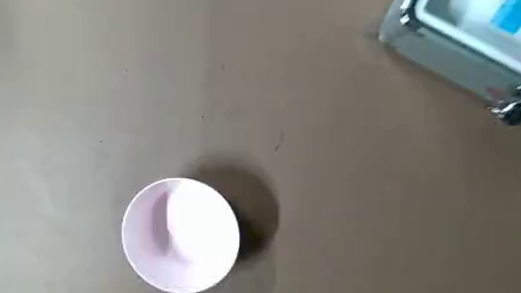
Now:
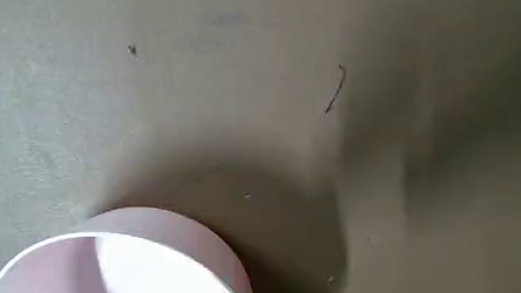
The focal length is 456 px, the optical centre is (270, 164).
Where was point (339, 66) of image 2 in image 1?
[281, 131]
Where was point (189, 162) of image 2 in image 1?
[215, 164]
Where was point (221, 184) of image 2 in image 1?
[227, 176]
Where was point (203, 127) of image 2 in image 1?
[224, 150]
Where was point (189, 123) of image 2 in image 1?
[218, 148]
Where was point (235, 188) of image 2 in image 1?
[233, 178]
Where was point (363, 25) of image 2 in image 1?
[291, 117]
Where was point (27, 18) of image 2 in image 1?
[162, 98]
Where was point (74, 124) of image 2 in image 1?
[170, 143]
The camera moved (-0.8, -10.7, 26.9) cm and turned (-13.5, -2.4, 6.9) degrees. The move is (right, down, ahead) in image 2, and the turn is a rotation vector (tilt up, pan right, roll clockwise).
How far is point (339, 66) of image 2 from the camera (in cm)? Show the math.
Match in image 1: (281, 131)
Lens distortion: small
With the camera's turn undone = (281, 131) rotated by (13.5, 2.4, -6.9) degrees = (290, 17)
Shift in x = 290 - 339 = -49 px
Pixels from centre = 290 - 270 = 20 px
Depth = (focal length * move right - pixels from centre * move ahead) / shift = (456 * (-0.8) - 20 * 26.9) / (-49) = (-364.8 - 538) / (-49) = -902.8 / (-49) = 18.4 cm
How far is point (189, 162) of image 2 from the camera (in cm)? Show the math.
Match in image 1: (215, 164)
Lens distortion: small
With the camera's turn undone = (215, 164) rotated by (13.5, 2.4, -6.9) degrees = (227, 61)
Shift in y = 61 - 162 = -101 px
Pixels from centre = 61 - 164 = -103 px
Depth = (focal length * move down - pixels from centre * move ahead) / shift = (456 * (-10.7) - (-103) * 26.9) / (-101) = (-4879.2 - (-2770.7)) / (-101) = -2108.5 / (-101) = 20.9 cm
